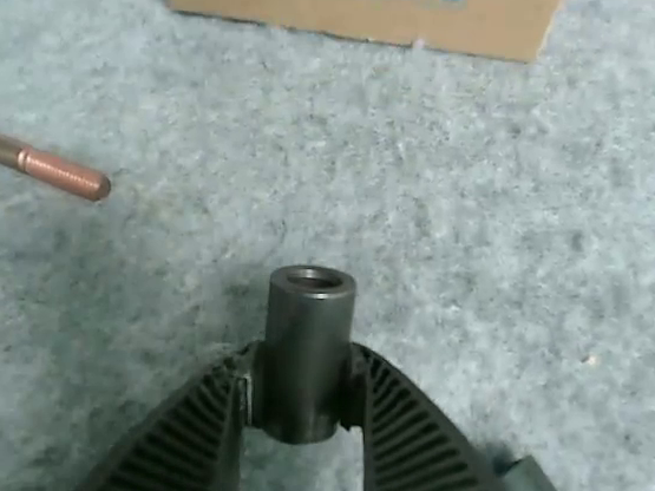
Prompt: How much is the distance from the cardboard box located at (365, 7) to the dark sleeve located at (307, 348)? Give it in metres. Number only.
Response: 0.151

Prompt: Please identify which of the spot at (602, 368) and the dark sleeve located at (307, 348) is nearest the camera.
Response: dark sleeve located at (307, 348)

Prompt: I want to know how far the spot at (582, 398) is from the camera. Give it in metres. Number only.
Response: 0.143

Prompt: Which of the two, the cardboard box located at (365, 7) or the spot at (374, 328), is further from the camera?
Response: cardboard box located at (365, 7)

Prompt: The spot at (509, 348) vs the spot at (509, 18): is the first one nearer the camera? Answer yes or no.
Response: yes

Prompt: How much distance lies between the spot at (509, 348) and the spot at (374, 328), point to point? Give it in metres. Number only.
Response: 0.038

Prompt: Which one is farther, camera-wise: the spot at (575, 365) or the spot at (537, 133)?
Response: spot at (537, 133)

